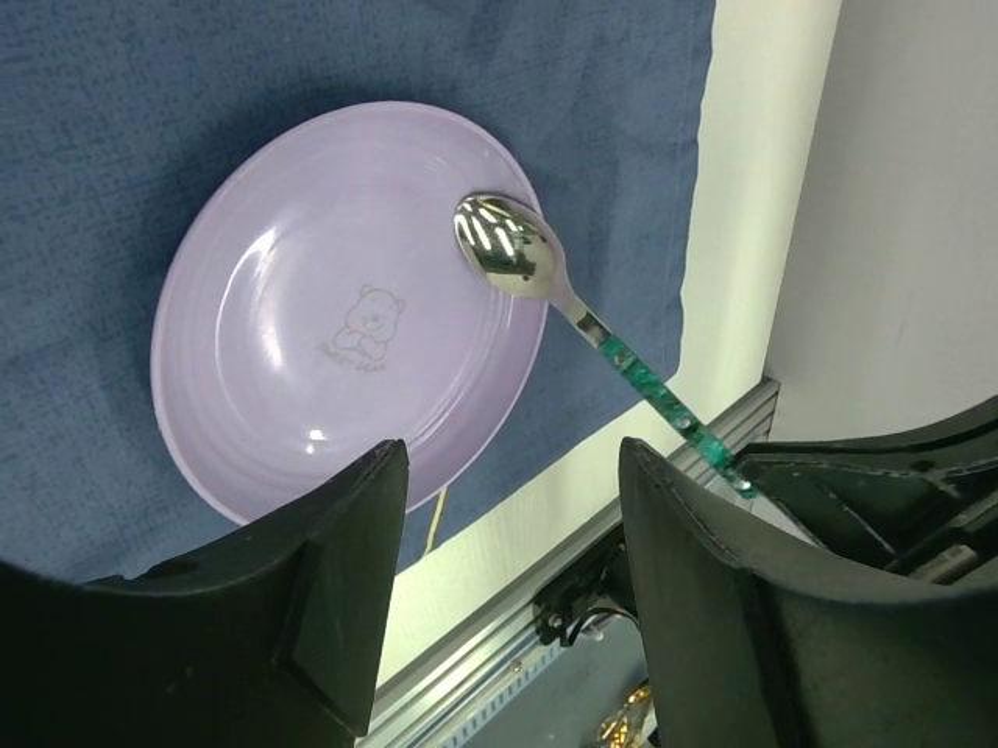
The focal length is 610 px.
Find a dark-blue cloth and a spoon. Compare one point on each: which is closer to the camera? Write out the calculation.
Dark-blue cloth: at (136, 100), depth ≈ 19.1 cm
Spoon: at (507, 242), depth ≈ 29.7 cm
Depths: 19.1 < 29.7
Closer: dark-blue cloth
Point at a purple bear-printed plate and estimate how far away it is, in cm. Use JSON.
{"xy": [328, 323], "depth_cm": 27.2}
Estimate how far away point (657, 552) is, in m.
0.107
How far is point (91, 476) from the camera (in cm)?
23.0
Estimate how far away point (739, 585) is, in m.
0.067
